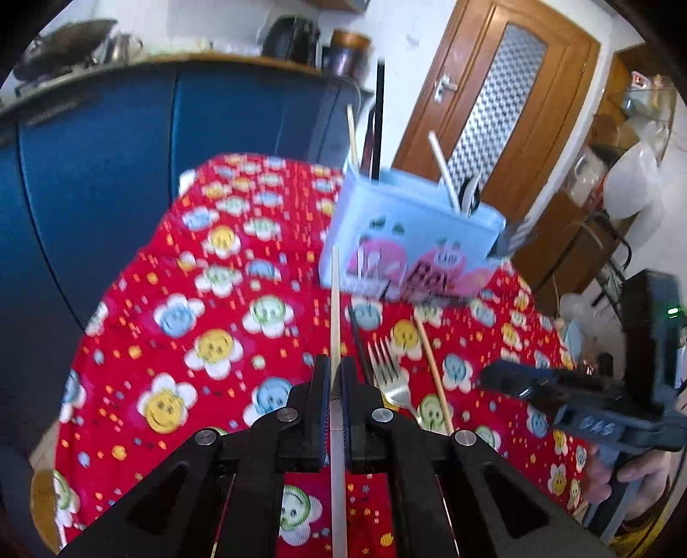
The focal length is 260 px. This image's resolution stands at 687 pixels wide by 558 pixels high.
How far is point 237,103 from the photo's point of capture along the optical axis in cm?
57.8

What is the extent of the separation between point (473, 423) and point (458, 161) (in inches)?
59.36

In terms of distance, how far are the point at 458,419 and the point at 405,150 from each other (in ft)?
5.030

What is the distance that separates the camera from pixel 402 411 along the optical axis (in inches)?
7.04

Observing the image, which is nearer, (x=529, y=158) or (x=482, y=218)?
(x=482, y=218)

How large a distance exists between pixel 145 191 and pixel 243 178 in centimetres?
35.9

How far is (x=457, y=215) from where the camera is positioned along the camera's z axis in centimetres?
19.9

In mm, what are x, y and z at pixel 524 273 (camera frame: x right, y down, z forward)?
(977, -108, 1134)

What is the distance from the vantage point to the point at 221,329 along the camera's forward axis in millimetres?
185

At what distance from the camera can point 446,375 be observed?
0.212 meters

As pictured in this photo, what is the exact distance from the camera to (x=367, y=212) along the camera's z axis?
0.200m

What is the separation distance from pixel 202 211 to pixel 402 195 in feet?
0.731

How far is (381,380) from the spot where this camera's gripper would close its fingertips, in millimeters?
77

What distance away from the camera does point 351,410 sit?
84mm

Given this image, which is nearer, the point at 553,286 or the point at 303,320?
the point at 303,320

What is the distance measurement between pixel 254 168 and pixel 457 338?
1.309ft

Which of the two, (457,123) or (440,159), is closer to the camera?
(440,159)

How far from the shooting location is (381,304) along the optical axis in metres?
0.255

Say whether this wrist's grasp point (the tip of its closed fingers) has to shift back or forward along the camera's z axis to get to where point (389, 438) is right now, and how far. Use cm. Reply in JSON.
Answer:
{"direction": "back", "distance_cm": 6.1}

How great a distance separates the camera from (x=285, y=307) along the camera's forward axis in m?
0.218

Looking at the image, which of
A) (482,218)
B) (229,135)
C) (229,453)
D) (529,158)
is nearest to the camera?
(229,453)

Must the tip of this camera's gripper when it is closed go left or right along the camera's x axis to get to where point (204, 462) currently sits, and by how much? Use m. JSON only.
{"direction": "left", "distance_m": 0.036}

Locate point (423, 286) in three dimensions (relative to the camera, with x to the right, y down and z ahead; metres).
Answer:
(0.085, -0.008, 0.255)

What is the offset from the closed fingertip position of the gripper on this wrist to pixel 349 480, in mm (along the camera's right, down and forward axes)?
(8, 81, 6)

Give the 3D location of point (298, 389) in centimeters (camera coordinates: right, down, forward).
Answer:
(-1.5, 3.6, 9.6)

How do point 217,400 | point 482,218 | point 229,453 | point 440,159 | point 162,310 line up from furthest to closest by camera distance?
point 482,218, point 440,159, point 162,310, point 217,400, point 229,453

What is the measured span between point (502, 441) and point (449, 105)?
155.6 cm
